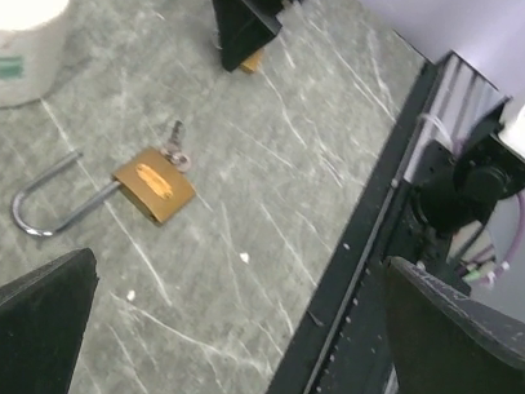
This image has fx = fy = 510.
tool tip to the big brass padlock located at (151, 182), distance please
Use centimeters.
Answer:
28.3
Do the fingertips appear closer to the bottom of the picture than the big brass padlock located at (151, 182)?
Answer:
yes
